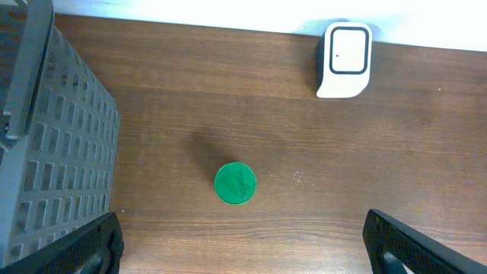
teleop check: sideways distance from claw to the green lid at 236,181, in millimetres?
Answer:
13mm left
tcp to the green lid at 236,181 along the approach axis, how far
Use millimetres.
Answer:
244mm
Where is the basket at 59,117 left-right relative to the gripper fingers, and how far, in millimetres?
Answer:
192mm left
